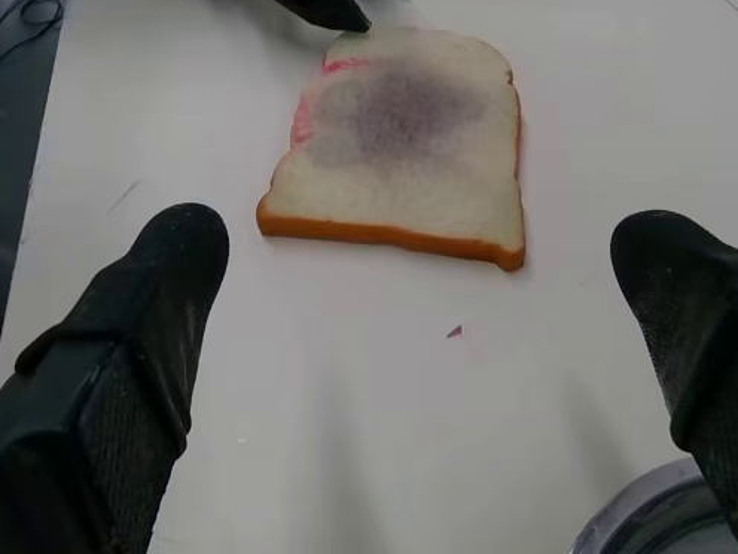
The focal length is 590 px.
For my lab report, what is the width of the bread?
approximately 0.105m
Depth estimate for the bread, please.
approximately 0.265m
